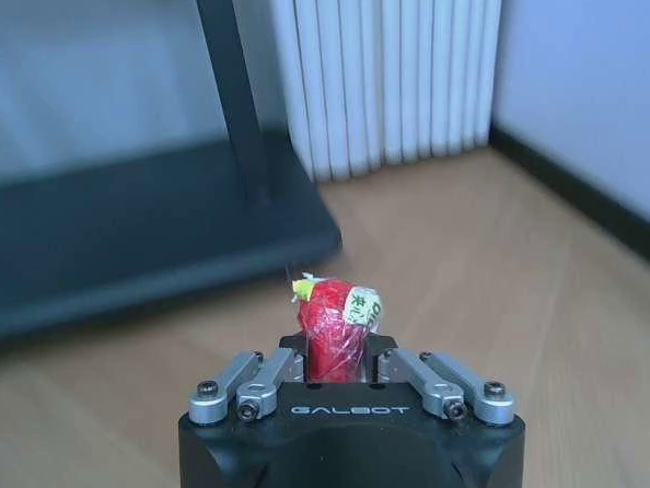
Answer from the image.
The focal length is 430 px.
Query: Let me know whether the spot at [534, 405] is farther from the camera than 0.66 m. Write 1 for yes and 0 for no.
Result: 0
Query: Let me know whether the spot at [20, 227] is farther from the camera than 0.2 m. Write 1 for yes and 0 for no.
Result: 1
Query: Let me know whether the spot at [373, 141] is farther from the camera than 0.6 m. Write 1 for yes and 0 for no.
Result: 1
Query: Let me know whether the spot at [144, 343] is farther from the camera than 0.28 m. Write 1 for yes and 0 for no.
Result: 1
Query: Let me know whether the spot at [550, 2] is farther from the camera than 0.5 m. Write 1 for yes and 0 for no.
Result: 1
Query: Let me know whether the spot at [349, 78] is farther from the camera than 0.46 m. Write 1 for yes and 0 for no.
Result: 1
